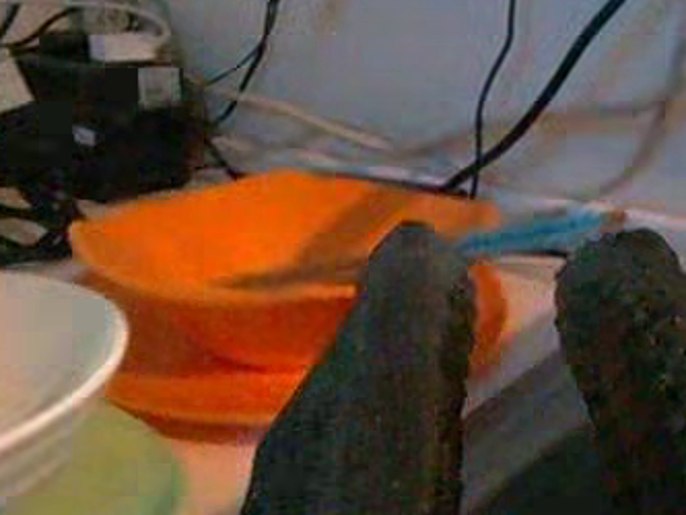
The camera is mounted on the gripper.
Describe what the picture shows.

Two dark gripper fingers reach toward an orange bowl with a blue-handled utensil across it, with a white bowl and a pale green dish at the left and black cables and a dark box against the wall behind.

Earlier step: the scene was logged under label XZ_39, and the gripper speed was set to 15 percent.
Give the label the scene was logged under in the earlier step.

XZ_39

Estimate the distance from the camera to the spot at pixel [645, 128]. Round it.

~0.44 meters.

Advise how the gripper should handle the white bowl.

Grip it gently by the rim and keep it level while lifting.

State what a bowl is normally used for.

A bowl is normally used to hold or serve food.

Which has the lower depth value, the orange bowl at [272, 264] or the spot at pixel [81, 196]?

The orange bowl at [272, 264].

